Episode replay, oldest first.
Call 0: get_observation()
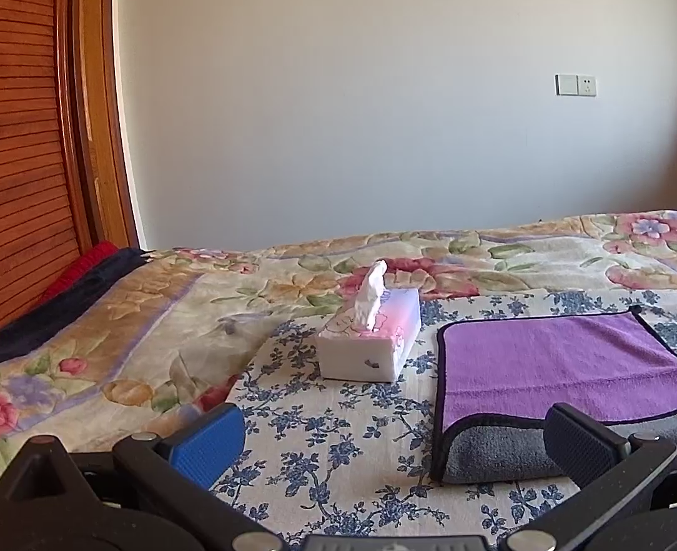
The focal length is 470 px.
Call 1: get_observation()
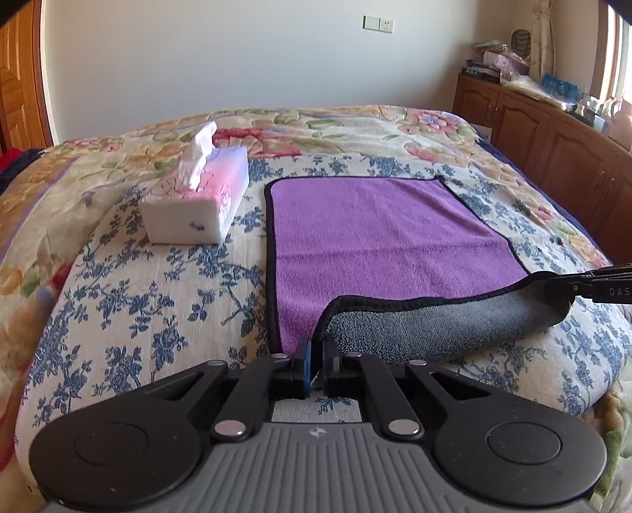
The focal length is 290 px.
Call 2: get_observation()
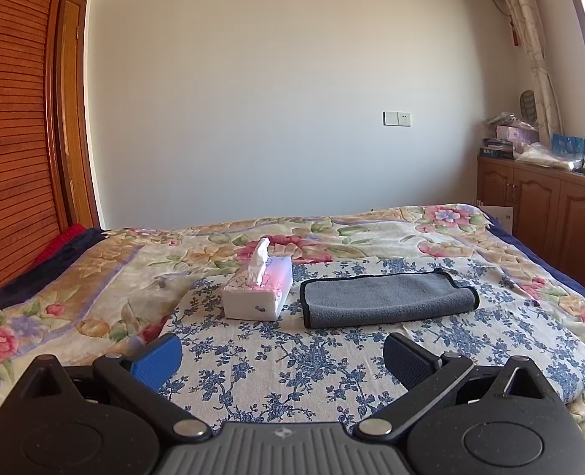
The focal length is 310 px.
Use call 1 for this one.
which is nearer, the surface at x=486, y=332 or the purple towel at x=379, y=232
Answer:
the surface at x=486, y=332
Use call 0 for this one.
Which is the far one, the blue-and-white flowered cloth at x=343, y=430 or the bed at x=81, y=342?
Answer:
the bed
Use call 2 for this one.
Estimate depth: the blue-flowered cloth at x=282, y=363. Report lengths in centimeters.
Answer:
34.5 centimeters
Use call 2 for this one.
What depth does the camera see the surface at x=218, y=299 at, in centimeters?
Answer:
52.5 centimeters
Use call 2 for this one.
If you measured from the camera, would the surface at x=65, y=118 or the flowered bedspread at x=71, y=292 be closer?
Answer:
the flowered bedspread at x=71, y=292
